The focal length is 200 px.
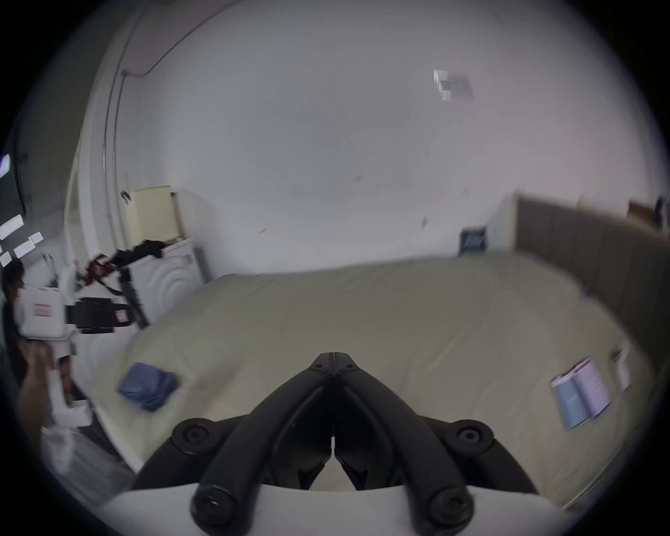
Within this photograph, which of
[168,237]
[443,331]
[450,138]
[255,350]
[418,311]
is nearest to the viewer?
[443,331]

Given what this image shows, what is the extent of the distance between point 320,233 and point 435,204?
674 millimetres

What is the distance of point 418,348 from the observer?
1.463ft

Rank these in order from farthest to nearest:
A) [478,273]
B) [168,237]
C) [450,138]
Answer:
1. [168,237]
2. [450,138]
3. [478,273]

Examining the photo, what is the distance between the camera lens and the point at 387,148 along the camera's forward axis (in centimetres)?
90.3

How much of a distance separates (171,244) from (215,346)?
111.5 cm

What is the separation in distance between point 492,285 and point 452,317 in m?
0.278

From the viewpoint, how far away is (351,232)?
1.101m

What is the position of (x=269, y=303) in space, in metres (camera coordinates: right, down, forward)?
(-0.282, 0.150, 0.811)

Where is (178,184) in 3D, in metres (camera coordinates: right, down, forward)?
(-1.288, -0.690, 1.200)

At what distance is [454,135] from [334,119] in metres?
0.667

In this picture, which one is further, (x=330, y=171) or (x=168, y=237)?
(x=168, y=237)

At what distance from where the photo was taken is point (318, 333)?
579 millimetres

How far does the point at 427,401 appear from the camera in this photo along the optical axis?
307 mm

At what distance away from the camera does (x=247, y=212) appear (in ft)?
3.864

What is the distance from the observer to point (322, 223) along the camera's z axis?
3.651 ft

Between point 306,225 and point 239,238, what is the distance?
19.89 inches

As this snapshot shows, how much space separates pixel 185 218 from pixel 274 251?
2.912ft

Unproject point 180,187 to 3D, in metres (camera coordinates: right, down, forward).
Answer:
(-1.265, -0.660, 1.208)

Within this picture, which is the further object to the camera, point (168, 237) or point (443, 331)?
point (168, 237)

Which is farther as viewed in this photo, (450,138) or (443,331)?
(450,138)

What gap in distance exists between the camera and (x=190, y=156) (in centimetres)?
109.7

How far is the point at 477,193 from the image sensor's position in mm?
879
